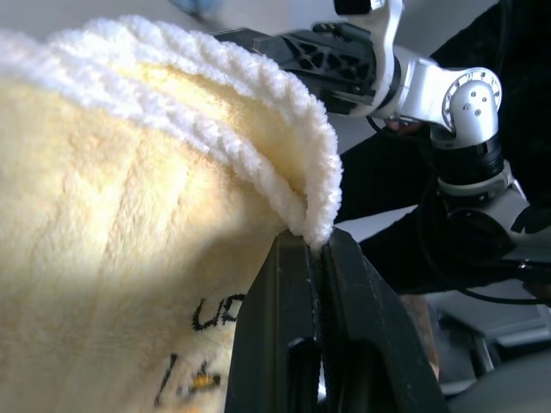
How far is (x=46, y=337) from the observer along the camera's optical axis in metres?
0.090

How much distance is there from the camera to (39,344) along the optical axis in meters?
0.089

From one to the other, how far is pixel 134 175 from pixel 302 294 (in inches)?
2.00

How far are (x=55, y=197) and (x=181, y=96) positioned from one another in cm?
3.8

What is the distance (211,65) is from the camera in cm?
8.1

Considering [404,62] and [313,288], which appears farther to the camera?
[404,62]

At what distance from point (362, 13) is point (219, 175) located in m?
0.191

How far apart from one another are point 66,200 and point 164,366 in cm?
5.7

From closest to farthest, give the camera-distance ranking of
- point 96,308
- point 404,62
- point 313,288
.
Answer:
point 313,288 → point 96,308 → point 404,62

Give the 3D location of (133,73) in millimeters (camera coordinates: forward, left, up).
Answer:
(77, 33, 31)

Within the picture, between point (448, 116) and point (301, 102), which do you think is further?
point (448, 116)

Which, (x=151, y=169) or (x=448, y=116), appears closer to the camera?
(x=151, y=169)

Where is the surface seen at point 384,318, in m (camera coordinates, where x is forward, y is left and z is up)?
(0.064, -0.020, -0.021)

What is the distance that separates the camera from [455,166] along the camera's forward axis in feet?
0.979

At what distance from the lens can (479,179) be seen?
0.295 metres

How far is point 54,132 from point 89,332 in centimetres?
5.4

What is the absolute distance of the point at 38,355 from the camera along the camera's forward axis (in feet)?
0.297

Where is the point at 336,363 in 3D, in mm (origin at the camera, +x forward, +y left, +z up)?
(64, -11, -29)

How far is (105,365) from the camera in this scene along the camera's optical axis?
0.318ft

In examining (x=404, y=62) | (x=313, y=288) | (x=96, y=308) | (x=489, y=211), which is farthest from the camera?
(x=489, y=211)

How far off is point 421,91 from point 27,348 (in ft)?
0.870

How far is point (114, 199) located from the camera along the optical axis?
84 mm

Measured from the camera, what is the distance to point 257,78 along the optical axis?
0.082m
